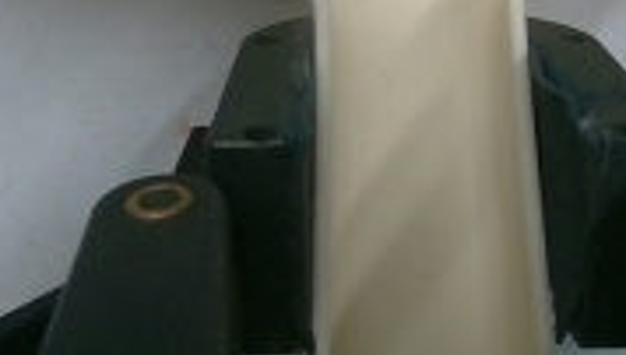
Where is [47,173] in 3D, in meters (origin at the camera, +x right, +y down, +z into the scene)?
(-0.038, -0.001, 0.114)

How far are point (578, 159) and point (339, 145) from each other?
0.106ft

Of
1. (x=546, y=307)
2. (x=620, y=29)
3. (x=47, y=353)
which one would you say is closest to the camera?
(x=47, y=353)

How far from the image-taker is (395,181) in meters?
0.096

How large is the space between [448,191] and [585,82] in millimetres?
23

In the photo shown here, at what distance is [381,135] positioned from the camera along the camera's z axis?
97 mm

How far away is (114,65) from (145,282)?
2.34 inches

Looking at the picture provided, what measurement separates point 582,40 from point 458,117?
18mm

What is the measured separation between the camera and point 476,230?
0.095 metres

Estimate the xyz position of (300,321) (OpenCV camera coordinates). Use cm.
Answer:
(-0.1, 1.5, 8.0)

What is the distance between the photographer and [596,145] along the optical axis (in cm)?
7.1

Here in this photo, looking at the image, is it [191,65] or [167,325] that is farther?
[191,65]

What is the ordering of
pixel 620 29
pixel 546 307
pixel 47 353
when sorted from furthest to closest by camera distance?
pixel 620 29, pixel 546 307, pixel 47 353

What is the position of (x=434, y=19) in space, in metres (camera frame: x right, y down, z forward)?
(0.016, -0.021, 0.098)

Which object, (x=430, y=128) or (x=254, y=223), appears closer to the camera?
(x=254, y=223)

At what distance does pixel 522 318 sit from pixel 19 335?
5.5cm

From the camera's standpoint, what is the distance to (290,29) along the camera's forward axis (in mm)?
96

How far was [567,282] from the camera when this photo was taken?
8.0cm

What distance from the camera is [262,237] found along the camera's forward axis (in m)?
0.077

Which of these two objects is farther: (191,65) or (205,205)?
(191,65)

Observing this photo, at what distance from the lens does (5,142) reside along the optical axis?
0.115 meters

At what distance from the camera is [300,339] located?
0.081 meters
